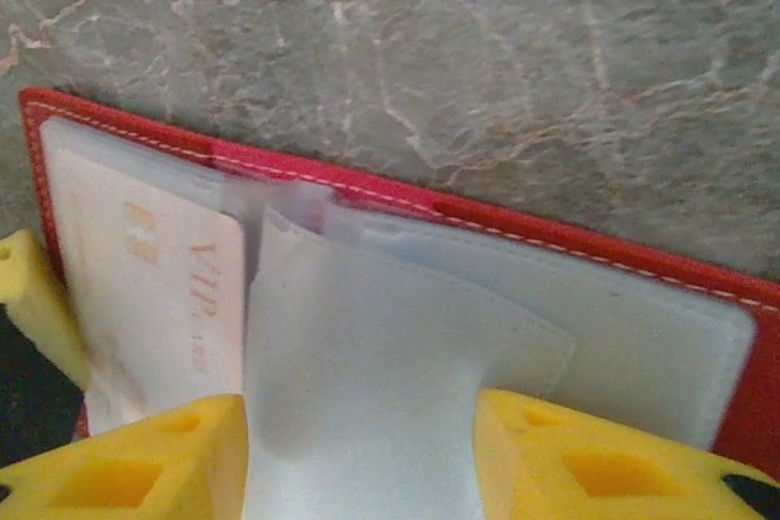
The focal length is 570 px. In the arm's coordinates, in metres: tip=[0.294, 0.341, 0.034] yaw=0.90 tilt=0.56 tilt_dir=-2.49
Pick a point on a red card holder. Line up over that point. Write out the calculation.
Red card holder: at (769, 424)
Spot straight below the gripper: (377, 395)
Gap right in the picture ~ 0.055 m
Gap up in the picture ~ 0.011 m, ignoring height (the point only appears below the landing spot because of the viewpoint)
Picture right, in the arm's axes = (cos(yaw), sin(yaw)) = (cos(0.90), sin(0.90)) = (0.622, 0.783)
Picture up, in the arm's axes = (-sin(yaw), cos(yaw)) = (-0.783, 0.622)
Move = gap right * picture right + gap up * picture up = 0.055 * (0.622, 0.783) + 0.011 * (-0.783, 0.622) = (0.026, 0.050) m
New position = tip + move = (0.294, 0.341) + (0.026, 0.050) = (0.320, 0.391) m
Distance to move = sqrt(0.026**2 + 0.050**2) = 0.056 m
Lined up already (within 0.02 m)? 0.056 >= 0.02, so no
